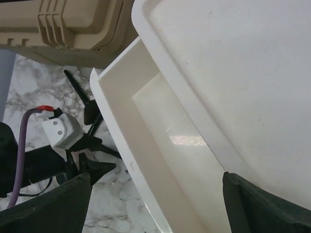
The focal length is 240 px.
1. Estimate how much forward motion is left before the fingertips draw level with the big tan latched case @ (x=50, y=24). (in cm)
29.8 cm forward.
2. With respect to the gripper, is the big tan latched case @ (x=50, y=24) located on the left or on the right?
From what I can see, left.
